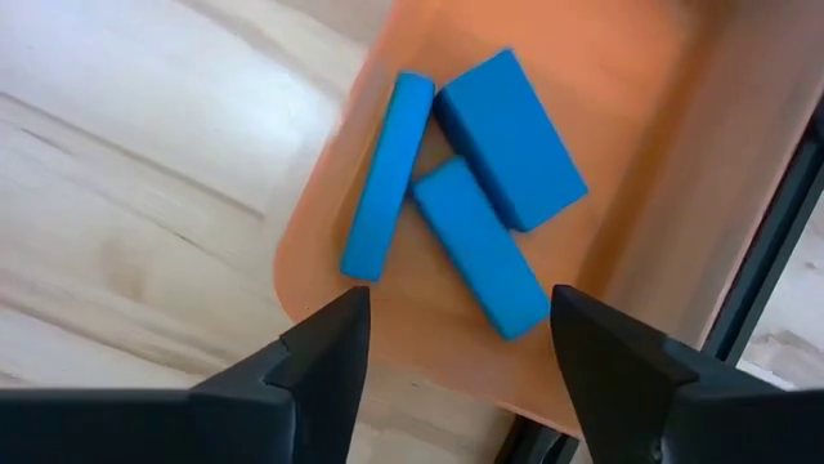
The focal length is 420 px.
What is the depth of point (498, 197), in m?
0.157
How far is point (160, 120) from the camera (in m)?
0.159
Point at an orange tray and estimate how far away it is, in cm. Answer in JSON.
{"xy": [601, 49], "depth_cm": 18.4}
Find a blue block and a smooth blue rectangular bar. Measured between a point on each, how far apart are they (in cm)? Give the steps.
Blue block: pixel (491, 115), depth ≈ 14.8 cm
Smooth blue rectangular bar: pixel (404, 117), depth ≈ 15.3 cm
Gap across the image ≈ 3.1 cm
Depth gap = 15.3 − 14.8 = 0.5 cm
Straight-line distance = √(gap across the image² + depth gap²) = √(3.1² + 0.5²) = 3.1 cm
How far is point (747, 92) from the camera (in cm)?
15.8
